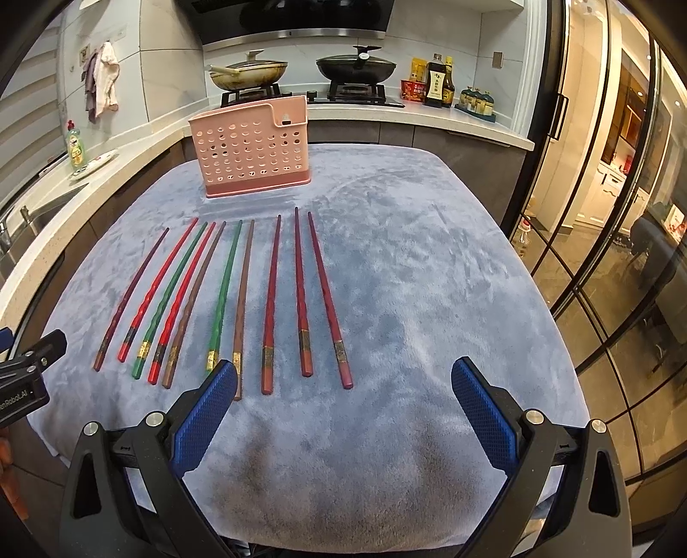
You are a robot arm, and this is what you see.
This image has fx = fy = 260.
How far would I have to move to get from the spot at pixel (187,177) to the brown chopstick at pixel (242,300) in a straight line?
43.0 cm

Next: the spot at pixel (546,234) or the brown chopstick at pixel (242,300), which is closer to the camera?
The brown chopstick at pixel (242,300)

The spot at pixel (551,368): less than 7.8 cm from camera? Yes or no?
No

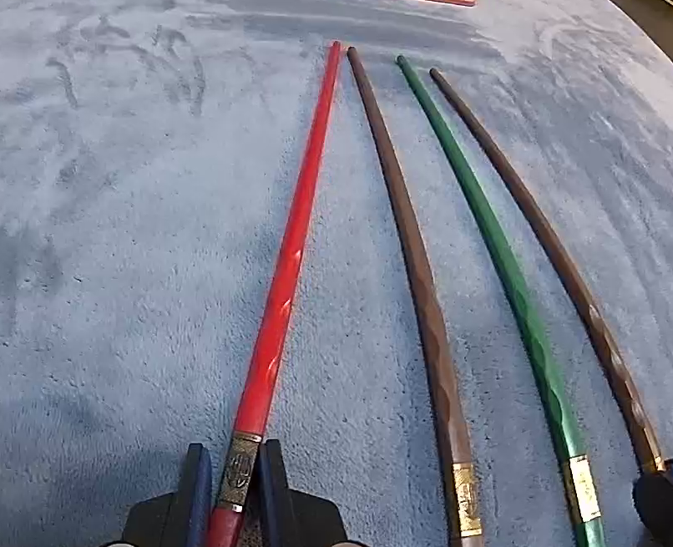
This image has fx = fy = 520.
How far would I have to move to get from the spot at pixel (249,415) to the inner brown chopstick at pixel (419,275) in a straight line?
7.1 cm

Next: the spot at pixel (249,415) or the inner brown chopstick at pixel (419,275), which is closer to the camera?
The spot at pixel (249,415)

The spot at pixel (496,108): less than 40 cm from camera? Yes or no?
Yes

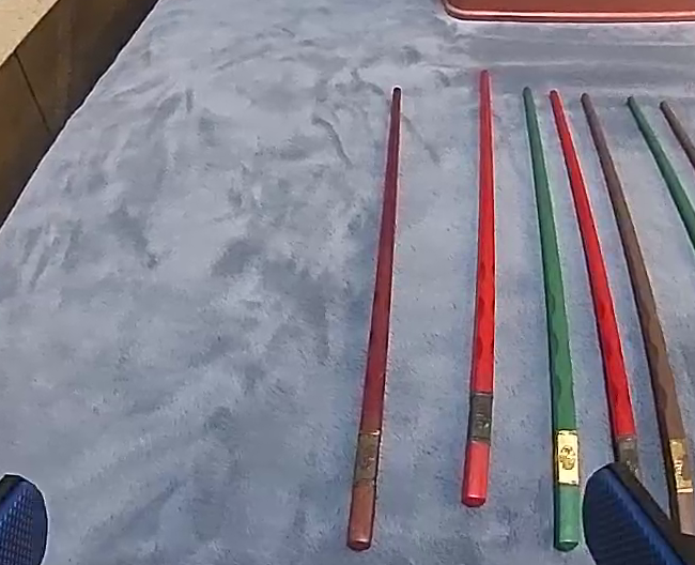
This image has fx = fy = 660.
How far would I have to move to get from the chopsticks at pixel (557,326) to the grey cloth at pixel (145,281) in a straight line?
16.9 cm

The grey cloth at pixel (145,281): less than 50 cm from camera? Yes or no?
Yes

